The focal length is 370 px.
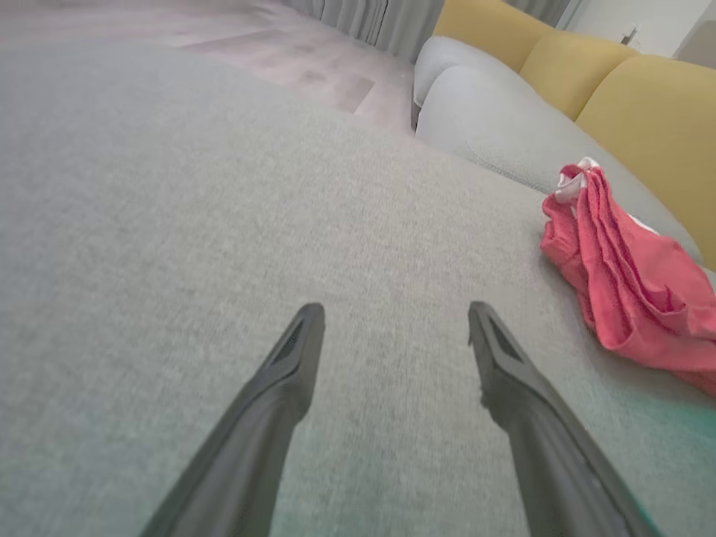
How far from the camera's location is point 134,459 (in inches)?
4.39

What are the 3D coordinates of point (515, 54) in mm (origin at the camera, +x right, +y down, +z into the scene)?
(1058, -1445, 2391)

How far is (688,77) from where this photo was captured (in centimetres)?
94.1

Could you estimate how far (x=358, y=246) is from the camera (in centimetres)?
20.5

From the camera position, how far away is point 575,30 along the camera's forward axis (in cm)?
253.1

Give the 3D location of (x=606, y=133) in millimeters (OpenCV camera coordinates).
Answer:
(871, -476, 1207)

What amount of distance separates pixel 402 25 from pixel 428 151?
3427mm

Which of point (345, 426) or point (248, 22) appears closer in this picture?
point (345, 426)

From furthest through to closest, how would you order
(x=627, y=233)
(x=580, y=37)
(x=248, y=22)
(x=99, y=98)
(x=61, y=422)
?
(x=248, y=22) > (x=580, y=37) > (x=99, y=98) > (x=627, y=233) > (x=61, y=422)

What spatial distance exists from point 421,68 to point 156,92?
2.003 meters

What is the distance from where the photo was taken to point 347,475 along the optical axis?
0.122 meters

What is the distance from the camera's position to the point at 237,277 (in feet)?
0.549

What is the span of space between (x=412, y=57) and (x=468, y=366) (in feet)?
12.064

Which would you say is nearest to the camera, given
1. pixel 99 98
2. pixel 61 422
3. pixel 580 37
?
pixel 61 422

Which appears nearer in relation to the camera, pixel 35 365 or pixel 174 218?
pixel 35 365

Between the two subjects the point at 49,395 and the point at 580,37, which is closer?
the point at 49,395

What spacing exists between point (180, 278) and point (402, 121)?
1.798 metres

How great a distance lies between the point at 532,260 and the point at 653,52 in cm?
209.2

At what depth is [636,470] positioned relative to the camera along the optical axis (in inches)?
5.90

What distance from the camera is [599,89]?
1.380 m

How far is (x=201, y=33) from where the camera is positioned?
70.40 inches

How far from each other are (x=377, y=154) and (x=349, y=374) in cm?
21.8

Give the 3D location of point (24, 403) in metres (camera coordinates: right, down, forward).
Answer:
(-0.101, 0.041, 0.114)
